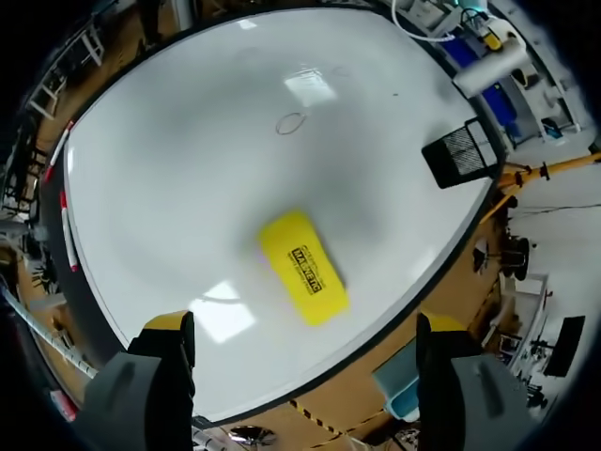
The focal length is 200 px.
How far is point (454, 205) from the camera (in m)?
0.257
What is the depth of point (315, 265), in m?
0.179
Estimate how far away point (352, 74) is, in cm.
23.7
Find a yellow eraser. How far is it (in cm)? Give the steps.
Position in the image: (291, 244)
Edges: (282, 280), (326, 256)
Size in the image = sqrt((326 - 282)^2 + (280 - 256)^2) = 50 px
Physical size: about 4.6 cm
Depth = focal length * physical size / size in the image = 200 * 4.6 / 50 = 18.4 cm
